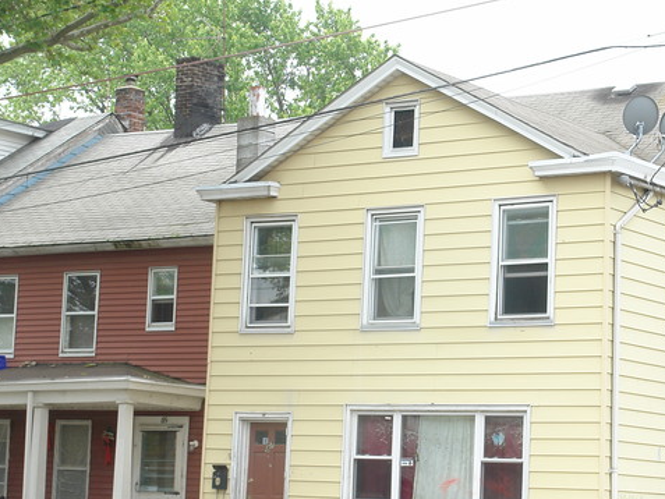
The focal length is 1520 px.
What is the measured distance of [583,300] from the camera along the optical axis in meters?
20.1

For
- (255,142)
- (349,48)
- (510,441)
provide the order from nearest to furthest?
(510,441) < (255,142) < (349,48)

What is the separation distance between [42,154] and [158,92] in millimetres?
17345

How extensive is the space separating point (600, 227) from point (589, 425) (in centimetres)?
265

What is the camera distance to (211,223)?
27.0 meters

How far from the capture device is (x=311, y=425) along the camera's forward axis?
22445mm

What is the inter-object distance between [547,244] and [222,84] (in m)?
14.4

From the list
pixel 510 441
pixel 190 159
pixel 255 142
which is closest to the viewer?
pixel 510 441

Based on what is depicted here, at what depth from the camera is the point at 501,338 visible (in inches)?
820

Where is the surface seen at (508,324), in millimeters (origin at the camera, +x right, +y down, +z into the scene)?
(2420, 1027, 20804)

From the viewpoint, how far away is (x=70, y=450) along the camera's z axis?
28.7 m

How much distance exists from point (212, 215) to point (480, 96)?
7358 mm

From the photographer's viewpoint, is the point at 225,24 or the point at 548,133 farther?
the point at 225,24

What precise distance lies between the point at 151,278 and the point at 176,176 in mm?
3154

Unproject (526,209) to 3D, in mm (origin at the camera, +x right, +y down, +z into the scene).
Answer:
(2685, -553, 20944)

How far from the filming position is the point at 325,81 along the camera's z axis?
53.4 meters

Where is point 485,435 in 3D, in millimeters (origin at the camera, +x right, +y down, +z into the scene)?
(2109, 2565, 20762)

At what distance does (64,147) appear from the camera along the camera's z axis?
111ft

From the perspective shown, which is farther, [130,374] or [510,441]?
[130,374]

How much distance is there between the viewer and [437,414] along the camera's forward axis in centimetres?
2131

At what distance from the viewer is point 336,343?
22.5 m

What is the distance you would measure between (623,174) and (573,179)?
717mm

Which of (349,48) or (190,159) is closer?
(190,159)
